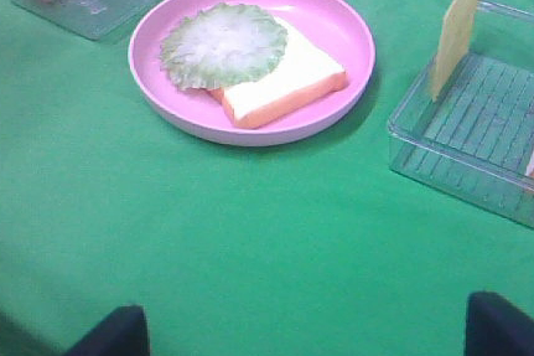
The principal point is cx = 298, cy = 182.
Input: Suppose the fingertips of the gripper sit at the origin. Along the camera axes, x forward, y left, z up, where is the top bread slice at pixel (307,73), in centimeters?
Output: (39.1, -0.7, 11.9)
